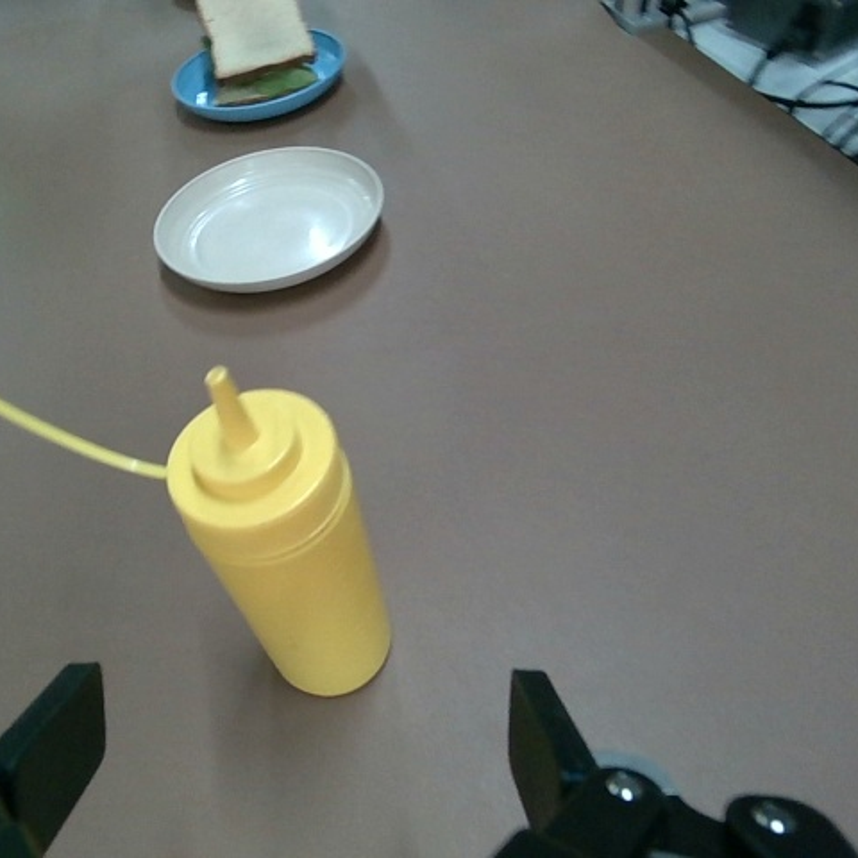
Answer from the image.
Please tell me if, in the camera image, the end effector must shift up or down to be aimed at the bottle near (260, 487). up
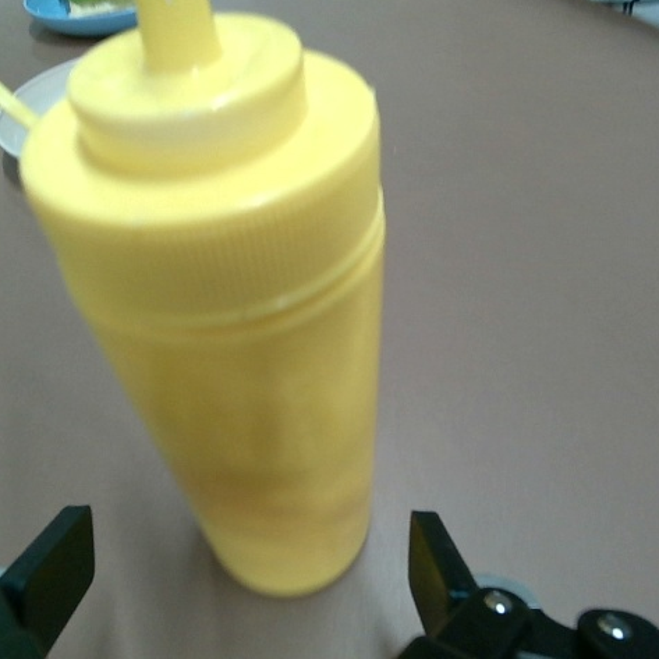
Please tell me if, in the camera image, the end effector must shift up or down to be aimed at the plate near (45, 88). up
